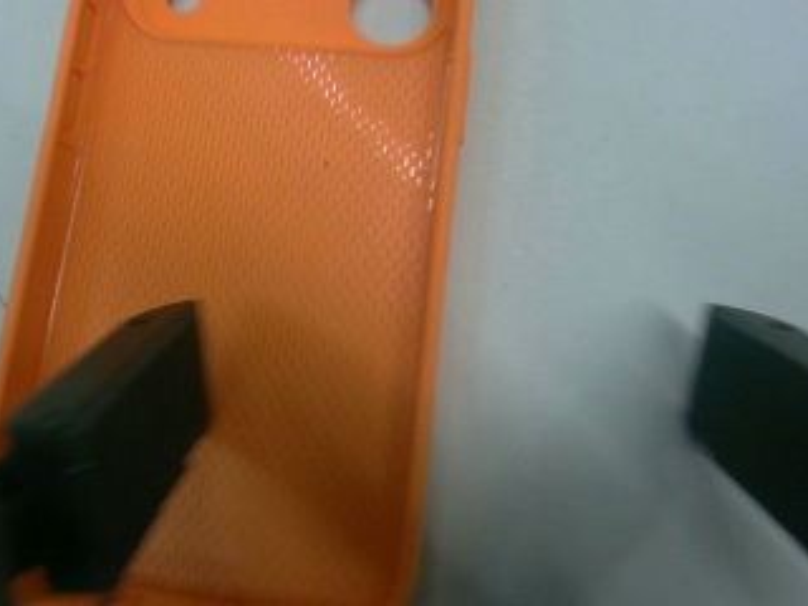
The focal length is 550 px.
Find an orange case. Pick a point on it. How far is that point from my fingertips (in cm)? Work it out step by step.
Where the fingertips would meet: pixel (438, 334), depth ≈ 11.2 cm
Orange case: pixel (246, 172), depth ≈ 10.7 cm
Ahead = object depth − fingertip depth = 10.7 − 11.2 = -0.5 cm
Right of the fingertips ≈ -3.8 cm
Down from the fingertips ≈ -3.2 cm
Distance = √(ahead² + right² + down²) = √((-0.5)² + (-3.8)² + (-3.2)²) = 5.0 cm
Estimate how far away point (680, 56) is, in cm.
11.0
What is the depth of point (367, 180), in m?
0.106
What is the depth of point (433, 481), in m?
0.097
